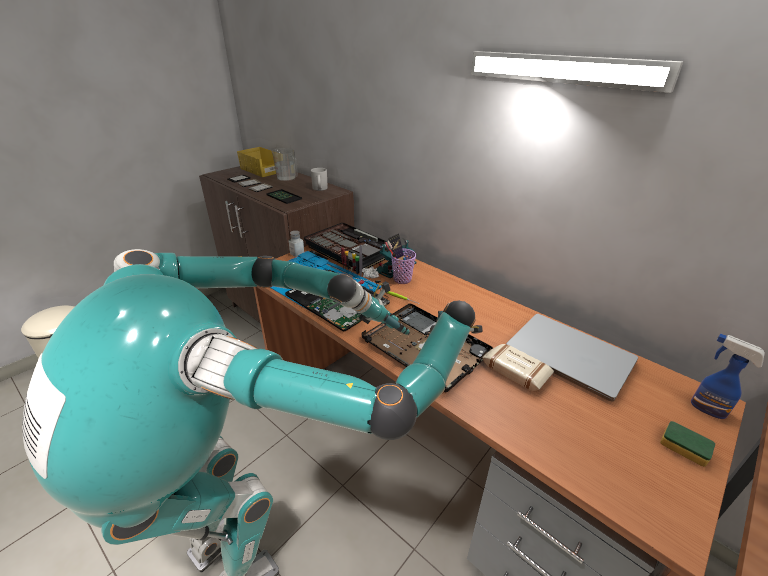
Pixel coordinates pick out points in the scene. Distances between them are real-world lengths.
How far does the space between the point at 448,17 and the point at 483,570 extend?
1.873 metres

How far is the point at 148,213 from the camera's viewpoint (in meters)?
2.378

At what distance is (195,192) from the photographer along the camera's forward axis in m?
2.532

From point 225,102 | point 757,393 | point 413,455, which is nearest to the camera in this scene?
point 757,393

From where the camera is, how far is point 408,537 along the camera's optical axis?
151.4 cm

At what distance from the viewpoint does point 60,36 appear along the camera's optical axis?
182.7 cm

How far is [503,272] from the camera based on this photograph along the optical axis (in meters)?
1.629

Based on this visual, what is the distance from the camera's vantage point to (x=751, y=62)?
93.5 centimetres

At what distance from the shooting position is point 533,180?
1.397 meters

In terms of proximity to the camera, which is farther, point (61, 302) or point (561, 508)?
point (61, 302)

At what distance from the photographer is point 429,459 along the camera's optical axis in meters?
1.789

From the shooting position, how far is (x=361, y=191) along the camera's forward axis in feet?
6.634

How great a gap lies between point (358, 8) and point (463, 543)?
209.2cm

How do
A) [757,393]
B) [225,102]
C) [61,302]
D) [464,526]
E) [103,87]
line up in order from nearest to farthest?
1. [757,393]
2. [464,526]
3. [103,87]
4. [61,302]
5. [225,102]

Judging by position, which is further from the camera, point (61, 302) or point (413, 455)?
point (61, 302)

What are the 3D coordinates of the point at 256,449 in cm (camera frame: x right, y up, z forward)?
(-57.1, -72.4, 182.2)

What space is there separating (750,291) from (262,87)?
2310 millimetres

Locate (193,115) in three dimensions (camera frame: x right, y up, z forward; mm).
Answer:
(-1103, 999, 2356)

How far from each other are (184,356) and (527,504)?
3.070ft

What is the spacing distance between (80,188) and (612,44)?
240.0cm

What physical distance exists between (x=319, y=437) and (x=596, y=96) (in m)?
1.695

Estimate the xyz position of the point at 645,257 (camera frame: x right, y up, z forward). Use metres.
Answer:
(0.803, 0.094, 1.249)

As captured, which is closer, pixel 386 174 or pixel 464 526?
pixel 464 526
